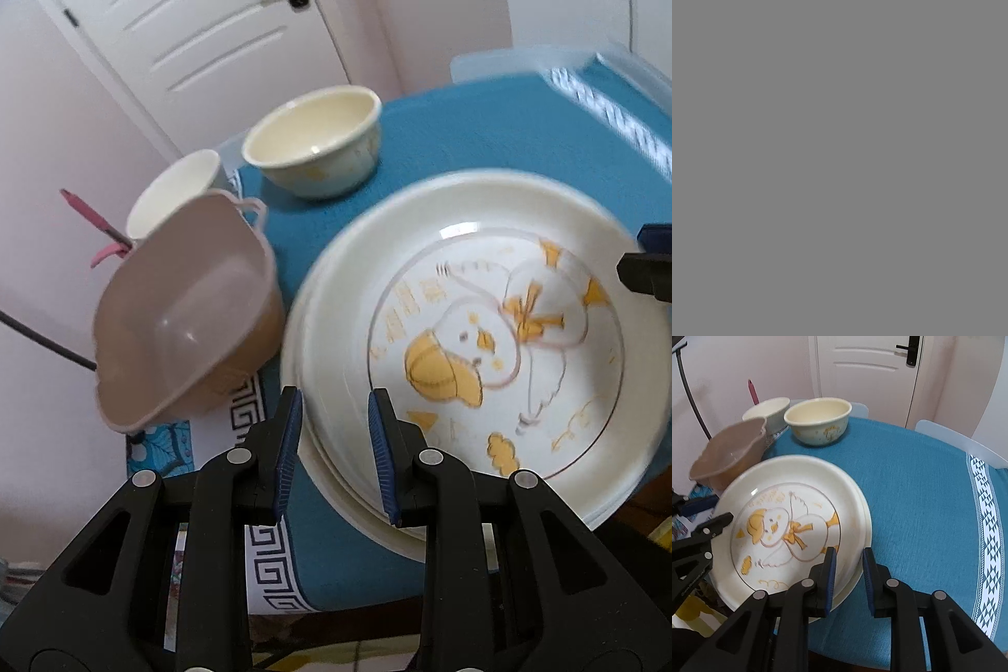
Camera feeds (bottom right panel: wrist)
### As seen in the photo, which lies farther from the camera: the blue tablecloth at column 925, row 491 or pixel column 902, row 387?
Pixel column 902, row 387 is deeper.

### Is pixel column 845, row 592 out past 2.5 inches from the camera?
yes

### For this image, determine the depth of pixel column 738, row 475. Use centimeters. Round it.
About 17 centimeters.

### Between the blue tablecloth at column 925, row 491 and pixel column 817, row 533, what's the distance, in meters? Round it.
My estimate is 0.14 meters.

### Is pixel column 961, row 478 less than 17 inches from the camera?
yes

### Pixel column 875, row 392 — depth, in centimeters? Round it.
Approximately 88 centimeters.

